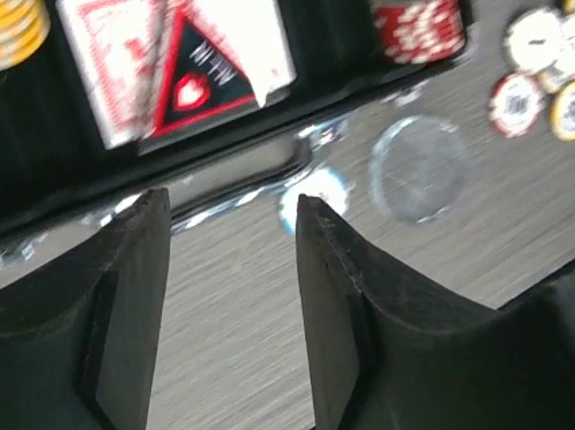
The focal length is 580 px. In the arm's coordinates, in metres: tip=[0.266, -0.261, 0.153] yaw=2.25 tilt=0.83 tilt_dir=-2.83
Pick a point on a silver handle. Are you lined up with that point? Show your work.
Silver handle: pixel (235, 190)
Spot straight below the gripper: (139, 148)
Gap right in the picture ≈ 0.053 m
Gap up in the picture ≈ -0.028 m
Picture right, in the arm's axes = (cos(yaw), sin(yaw)) = (cos(2.25), sin(2.25)) = (-0.628, 0.778)
Picture up, in the arm's axes = (-sin(yaw), cos(yaw)) = (-0.778, -0.628)
Move = gap right × picture right + gap up × picture up = 0.053 × (-0.628, 0.778) + (-0.028) × (-0.778, -0.628) = (-0.011, 0.059) m
New position = tip + move = (0.266, -0.261) + (-0.011, 0.059) = (0.255, -0.202) m
Distance to move = √((-0.011)² + 0.059²) = 0.060 m
Lined up (within 0.02 m)? 0.060 ≥ 0.02, so no
